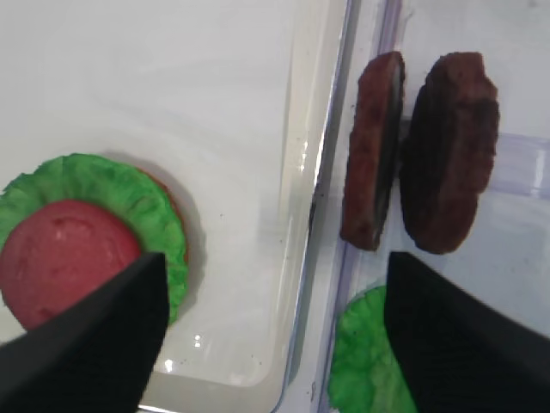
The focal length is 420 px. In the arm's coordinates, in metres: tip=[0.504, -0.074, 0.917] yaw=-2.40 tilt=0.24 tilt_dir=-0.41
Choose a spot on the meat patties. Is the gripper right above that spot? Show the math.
Meat patties: at (418, 155)
Going straight down, the gripper lands at: (297, 201)
Offset right in the picture ≈ 0.060 m
Offset up in the picture ≈ 0.030 m
Picture right, in the arm's axes = (cos(yaw), sin(yaw)) = (cos(-2.40), sin(-2.40)) = (-0.737, -0.675)
Picture up, in the arm's axes = (-sin(yaw), cos(yaw)) = (0.675, -0.737)
Move = offset right · picture right + offset up · picture up = 0.060 · (-0.737, -0.675) + 0.030 · (0.675, -0.737) = (-0.024, -0.063) m
New position = tip + move = (0.504, -0.074) + (-0.024, -0.063) = (0.480, -0.137) m
Length of the move = √((-0.024)² + (-0.063)²) = 0.067 m
Lined up (within 0.02 m)? 0.067 ≥ 0.02, so no
